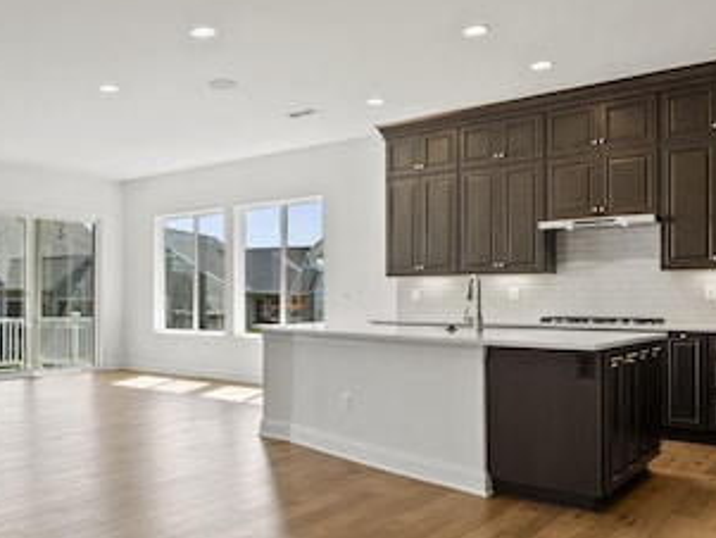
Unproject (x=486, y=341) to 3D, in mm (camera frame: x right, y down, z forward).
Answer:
(707, 425, 4453)

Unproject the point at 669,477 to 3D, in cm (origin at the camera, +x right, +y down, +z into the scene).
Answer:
(193, 134, 513)

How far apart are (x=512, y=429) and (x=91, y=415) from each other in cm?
411

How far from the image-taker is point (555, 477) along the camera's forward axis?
4.26 meters

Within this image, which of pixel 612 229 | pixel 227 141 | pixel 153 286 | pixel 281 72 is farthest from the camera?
pixel 153 286

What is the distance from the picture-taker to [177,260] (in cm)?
1050

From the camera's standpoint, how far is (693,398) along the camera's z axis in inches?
244

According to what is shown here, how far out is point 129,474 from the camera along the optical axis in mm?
4506

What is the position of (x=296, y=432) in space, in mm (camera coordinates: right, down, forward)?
(-505, 1277, 5691)

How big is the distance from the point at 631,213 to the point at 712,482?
8.08ft

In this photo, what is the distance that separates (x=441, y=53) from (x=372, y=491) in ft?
10.7

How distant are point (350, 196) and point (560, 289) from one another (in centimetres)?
265

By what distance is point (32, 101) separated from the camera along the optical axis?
6.38 metres

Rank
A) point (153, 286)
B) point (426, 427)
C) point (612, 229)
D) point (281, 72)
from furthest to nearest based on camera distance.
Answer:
point (153, 286)
point (612, 229)
point (281, 72)
point (426, 427)

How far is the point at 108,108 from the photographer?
675 centimetres

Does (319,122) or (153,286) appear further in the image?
(153,286)

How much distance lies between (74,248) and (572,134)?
702 cm

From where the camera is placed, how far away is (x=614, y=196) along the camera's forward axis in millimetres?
6812

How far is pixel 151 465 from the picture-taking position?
4782 millimetres

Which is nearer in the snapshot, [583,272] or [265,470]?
[265,470]

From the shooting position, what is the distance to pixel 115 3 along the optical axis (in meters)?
4.35

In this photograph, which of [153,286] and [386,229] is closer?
[386,229]

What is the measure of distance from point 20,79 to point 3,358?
16.6 ft
